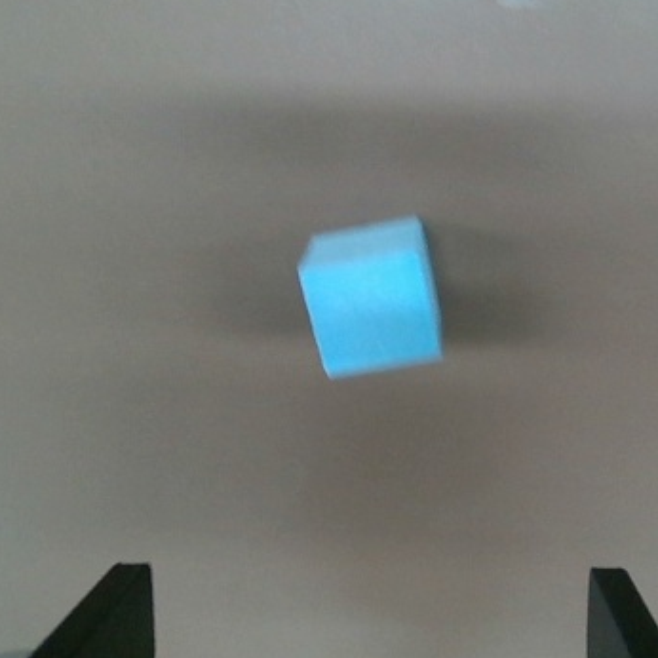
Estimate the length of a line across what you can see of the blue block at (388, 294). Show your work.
True span ≈ 6.7 cm
Opposite edges: (306, 311), (435, 286)
Apparent span = √((435 − 306)² + (311 − 286)²) = 131 px
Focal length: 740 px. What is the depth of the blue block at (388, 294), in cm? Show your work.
Depth = focal length × true span ÷ apparent span = 740 × 6.7 ÷ 131 = 37.8 cm
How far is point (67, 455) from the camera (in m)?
0.483
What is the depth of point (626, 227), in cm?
42.0
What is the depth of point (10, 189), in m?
0.416
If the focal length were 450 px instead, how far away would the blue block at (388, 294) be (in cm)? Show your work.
Depth = focal length × true span ÷ apparent span = 450 × 6.7 ÷ 131 = 23.0 cm
